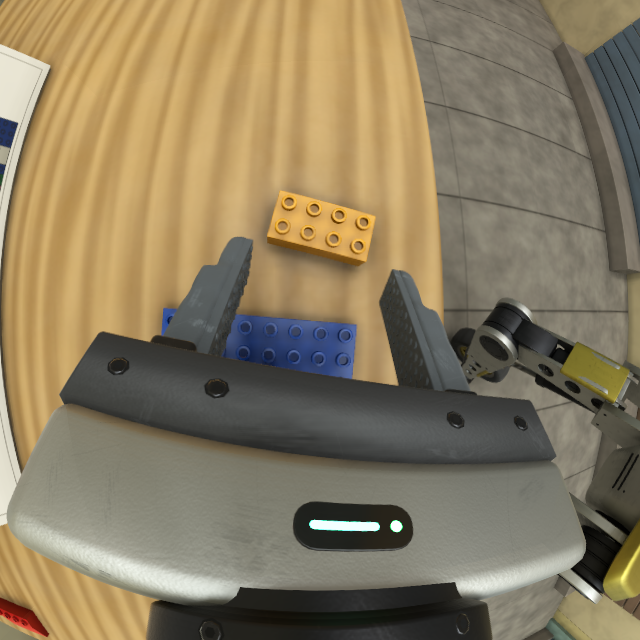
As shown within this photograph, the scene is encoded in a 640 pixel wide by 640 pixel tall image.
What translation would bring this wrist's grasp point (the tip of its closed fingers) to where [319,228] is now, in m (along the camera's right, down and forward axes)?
(0.000, -0.034, 0.048)

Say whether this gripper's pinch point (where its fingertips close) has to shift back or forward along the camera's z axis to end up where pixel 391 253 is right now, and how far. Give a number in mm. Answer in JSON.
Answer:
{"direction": "forward", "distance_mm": 75}

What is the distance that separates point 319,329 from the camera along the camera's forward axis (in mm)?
208

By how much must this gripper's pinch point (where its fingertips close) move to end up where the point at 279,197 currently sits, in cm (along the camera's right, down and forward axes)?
(-2.5, -5.4, 4.4)

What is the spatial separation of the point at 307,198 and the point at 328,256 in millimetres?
40

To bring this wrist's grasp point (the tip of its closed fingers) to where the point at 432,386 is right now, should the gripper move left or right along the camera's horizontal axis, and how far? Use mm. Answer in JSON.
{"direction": "right", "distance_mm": 34}

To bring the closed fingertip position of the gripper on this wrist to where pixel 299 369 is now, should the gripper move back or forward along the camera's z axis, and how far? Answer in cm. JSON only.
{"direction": "forward", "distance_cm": 5.9}

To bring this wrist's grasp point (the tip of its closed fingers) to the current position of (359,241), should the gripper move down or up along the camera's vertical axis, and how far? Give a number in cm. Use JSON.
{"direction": "up", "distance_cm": 2.6}

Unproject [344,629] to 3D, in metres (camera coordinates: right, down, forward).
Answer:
(0.003, 0.034, 0.025)

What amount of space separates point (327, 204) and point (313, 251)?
0.104ft

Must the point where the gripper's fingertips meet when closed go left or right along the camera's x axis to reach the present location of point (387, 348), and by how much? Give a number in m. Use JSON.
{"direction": "right", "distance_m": 0.047}

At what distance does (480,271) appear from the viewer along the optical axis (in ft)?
3.434

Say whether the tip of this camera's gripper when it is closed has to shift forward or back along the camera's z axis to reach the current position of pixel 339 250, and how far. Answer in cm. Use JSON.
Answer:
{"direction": "forward", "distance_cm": 5.0}

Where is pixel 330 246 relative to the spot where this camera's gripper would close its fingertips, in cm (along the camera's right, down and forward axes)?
(0.7, -2.3, 4.7)

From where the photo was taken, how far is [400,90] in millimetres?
228

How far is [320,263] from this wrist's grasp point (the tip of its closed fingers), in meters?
0.069

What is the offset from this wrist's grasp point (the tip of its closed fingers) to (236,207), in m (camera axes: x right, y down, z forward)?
(-0.056, -0.054, 0.059)

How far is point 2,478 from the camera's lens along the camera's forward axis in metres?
0.158

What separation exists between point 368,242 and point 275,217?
0.060 meters

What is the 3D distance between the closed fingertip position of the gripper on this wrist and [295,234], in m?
0.057
